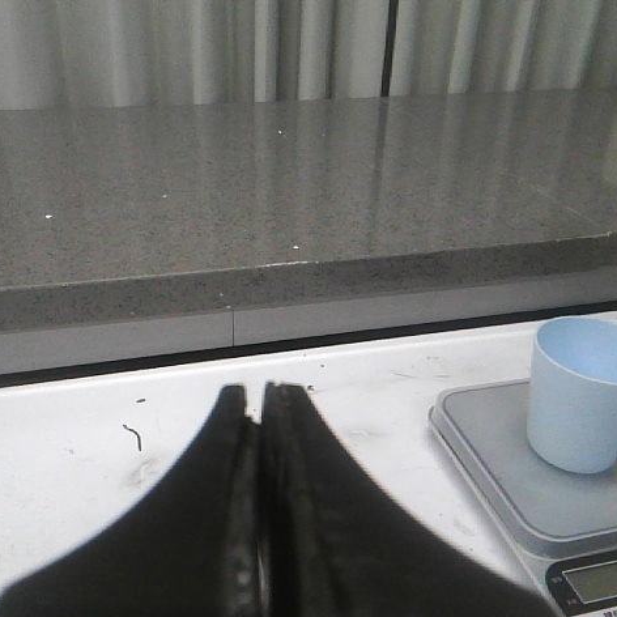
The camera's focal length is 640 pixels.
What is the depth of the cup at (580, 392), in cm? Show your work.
True size ≈ 10.2 cm
Endpoints: (546, 461), (615, 323)
Size in the image = √((615 - 546)² + (461 - 323)²) = 154 px
Distance from the camera = focal length × true size / size in the image = 640 × 10.2 / 154 = 42.4 cm
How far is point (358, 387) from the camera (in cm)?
56.4
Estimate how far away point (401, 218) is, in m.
0.658
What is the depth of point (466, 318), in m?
0.651
